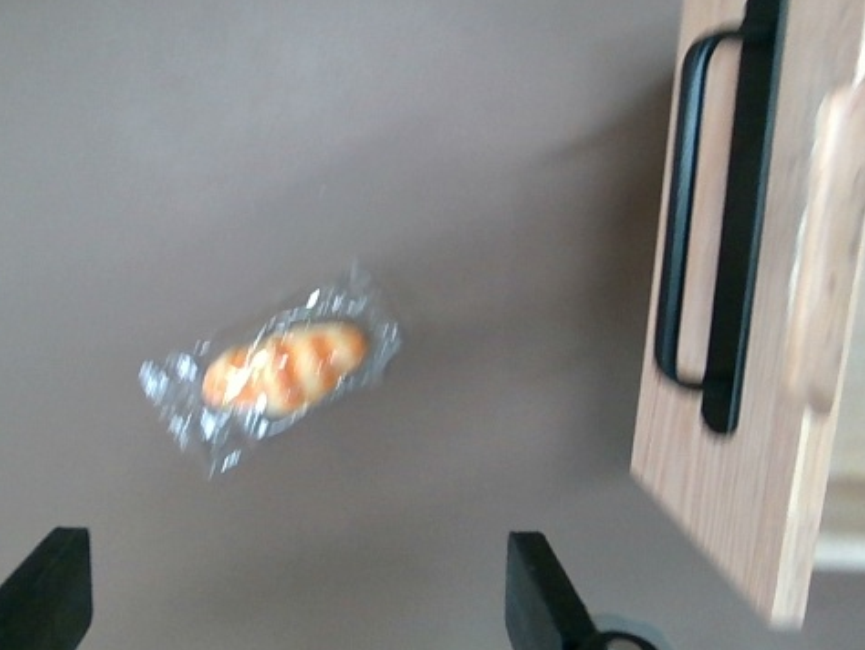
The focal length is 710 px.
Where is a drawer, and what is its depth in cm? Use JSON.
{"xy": [781, 435], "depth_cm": 29.3}
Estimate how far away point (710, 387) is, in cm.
33.4
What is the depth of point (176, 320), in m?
0.55
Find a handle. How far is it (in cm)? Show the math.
Pixel: (761, 33)
Endpoints: (695, 389), (734, 28)
Size in pixels = √((734 − 695)² + (389 − 28)²) = 363 px
Actual size ≈ 17.1 cm
Depth = focal length × actual size / size in pixels = 710 × 17.1 / 363 = 33.4 cm
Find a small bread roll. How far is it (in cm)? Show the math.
Pixel: (281, 375)
Endpoints: (204, 400), (365, 346)
Size in pixels = √((365 − 204)² + (400 − 346)²) = 170 px
Actual size ≈ 13.0 cm
Depth = focal length × actual size / size in pixels = 710 × 13.0 / 170 = 54.3 cm
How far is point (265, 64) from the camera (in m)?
0.53
